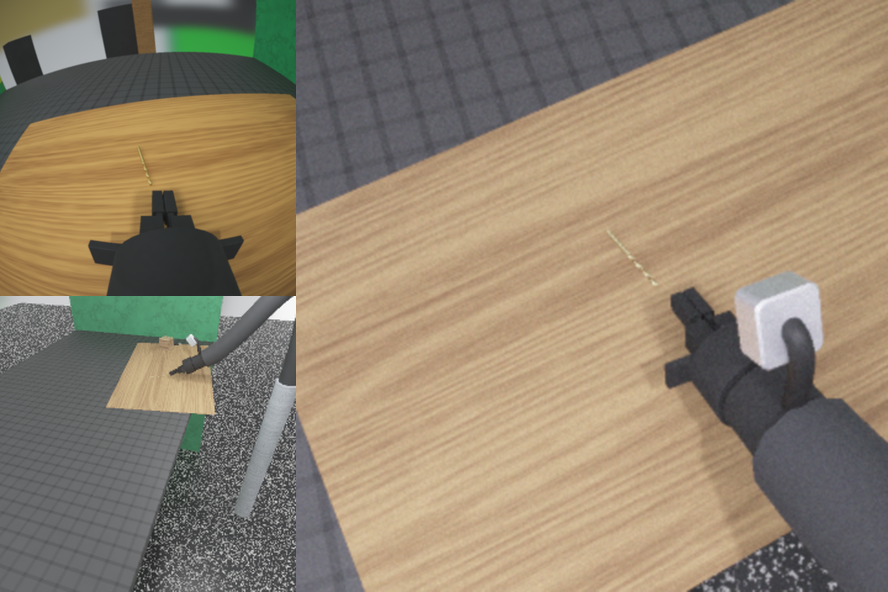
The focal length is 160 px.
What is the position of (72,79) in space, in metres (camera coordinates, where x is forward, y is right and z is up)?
(0.499, -0.280, 0.253)

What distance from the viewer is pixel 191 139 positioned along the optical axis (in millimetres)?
206

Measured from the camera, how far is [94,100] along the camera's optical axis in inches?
12.89

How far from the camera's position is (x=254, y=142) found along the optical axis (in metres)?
0.19

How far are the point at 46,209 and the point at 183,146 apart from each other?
186 mm

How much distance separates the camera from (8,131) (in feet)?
0.98

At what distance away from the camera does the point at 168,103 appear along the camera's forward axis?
27.9cm

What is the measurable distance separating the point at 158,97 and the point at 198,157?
0.17 meters

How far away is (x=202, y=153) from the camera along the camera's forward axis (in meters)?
0.19

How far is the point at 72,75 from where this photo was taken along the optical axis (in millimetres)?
550

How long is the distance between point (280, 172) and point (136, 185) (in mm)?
178

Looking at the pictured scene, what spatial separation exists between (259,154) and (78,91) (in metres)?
0.44

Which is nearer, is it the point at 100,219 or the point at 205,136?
the point at 100,219

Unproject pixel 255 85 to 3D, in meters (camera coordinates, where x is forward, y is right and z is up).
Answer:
(0.326, 0.284, 0.162)

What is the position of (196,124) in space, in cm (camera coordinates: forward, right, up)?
(22.8, 7.3, 3.5)

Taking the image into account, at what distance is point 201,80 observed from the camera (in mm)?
351

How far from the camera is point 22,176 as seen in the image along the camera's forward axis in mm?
185

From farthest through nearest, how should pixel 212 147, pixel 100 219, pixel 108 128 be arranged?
pixel 108 128 → pixel 212 147 → pixel 100 219

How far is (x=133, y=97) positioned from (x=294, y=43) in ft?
1.99

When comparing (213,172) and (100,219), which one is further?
(213,172)

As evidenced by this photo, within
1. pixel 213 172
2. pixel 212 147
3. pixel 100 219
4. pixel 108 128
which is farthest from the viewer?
pixel 108 128

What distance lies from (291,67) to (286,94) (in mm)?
219
